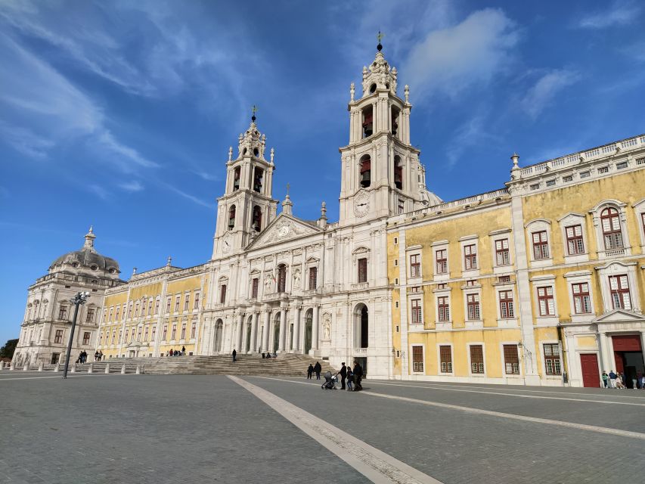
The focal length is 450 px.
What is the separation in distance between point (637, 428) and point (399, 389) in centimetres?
1505

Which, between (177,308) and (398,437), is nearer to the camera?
(398,437)

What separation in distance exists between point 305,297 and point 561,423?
33.6m

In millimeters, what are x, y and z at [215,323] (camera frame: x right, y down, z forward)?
(-13067, 9962, 55156)

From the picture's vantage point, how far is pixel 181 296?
61.5 metres

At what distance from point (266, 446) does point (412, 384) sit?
22532mm

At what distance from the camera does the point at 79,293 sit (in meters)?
33.0

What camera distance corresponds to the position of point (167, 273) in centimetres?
6525

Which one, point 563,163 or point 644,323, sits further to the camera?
point 563,163

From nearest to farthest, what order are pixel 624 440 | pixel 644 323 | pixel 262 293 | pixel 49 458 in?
pixel 49 458 < pixel 624 440 < pixel 644 323 < pixel 262 293

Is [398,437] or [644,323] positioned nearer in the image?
[398,437]

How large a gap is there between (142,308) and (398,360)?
4559 cm

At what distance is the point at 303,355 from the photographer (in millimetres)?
41906

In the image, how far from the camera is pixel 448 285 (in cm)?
3456

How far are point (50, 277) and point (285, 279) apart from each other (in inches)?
1953

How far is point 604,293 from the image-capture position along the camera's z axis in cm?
2680

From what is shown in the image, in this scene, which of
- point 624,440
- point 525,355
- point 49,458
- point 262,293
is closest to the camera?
point 49,458

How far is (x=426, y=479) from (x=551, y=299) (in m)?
25.9

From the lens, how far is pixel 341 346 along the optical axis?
4019cm

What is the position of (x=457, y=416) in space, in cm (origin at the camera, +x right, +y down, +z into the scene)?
(399, 516, 1334)

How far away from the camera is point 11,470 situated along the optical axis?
6.68m

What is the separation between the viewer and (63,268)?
7694 cm

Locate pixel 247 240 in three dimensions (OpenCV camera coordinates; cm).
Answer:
(-931, -24, 5597)
